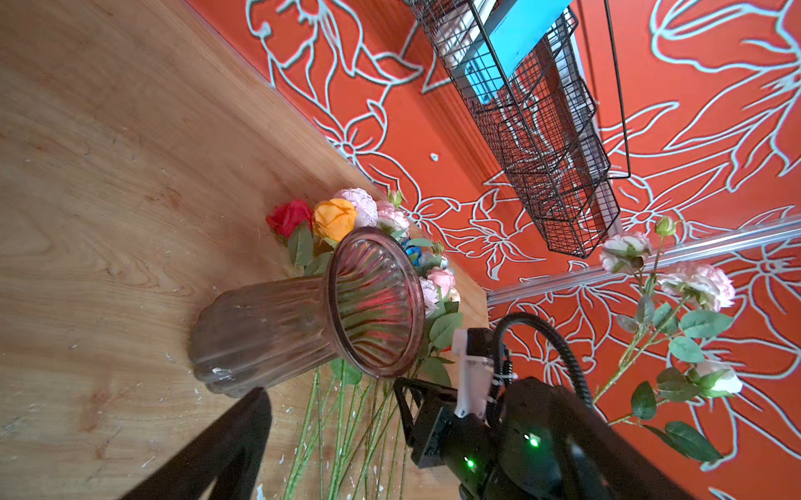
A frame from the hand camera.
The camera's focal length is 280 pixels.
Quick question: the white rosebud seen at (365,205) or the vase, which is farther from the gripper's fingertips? white rosebud
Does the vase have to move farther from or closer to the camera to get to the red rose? farther
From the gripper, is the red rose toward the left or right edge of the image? left
